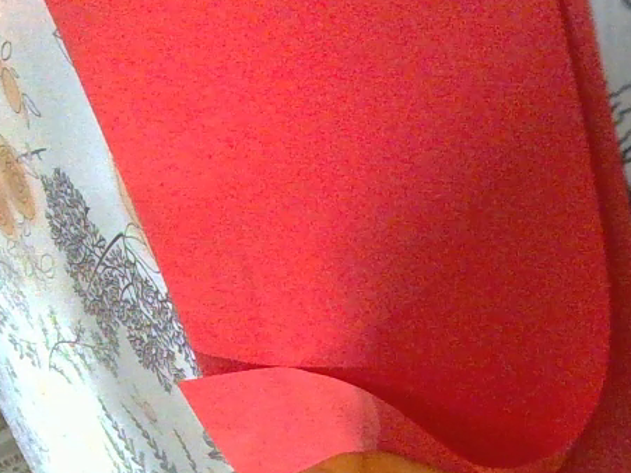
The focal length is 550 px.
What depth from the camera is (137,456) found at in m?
0.211

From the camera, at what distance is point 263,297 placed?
0.326ft

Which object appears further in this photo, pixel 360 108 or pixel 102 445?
pixel 102 445

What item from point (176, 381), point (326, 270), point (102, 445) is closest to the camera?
point (326, 270)

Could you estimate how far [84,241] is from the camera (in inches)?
6.42

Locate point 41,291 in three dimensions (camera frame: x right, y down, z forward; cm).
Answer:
(-11.0, 2.3, 22.7)

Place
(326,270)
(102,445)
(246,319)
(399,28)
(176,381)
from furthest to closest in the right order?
(102,445)
(176,381)
(246,319)
(326,270)
(399,28)

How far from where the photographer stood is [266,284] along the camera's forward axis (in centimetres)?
9.7

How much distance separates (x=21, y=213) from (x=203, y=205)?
0.429 feet

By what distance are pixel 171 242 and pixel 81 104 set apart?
1.53 inches

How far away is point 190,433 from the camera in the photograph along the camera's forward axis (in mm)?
155

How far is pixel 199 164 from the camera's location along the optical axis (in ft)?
0.328

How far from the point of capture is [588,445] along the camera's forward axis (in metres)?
0.057

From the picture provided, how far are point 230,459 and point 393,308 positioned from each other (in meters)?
0.078

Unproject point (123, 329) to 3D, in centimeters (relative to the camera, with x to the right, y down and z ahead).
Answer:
(-5.6, 2.8, 16.5)

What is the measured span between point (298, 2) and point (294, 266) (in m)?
0.039

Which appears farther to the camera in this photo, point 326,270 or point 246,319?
point 246,319

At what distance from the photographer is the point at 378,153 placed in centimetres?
6.7

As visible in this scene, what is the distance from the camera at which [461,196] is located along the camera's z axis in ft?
0.198

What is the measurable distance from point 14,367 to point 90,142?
0.294 meters

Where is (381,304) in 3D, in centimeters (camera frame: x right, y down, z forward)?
(0.9, 1.0, 7.7)

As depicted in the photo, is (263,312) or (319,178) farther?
(263,312)

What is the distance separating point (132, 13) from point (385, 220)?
6.1 centimetres
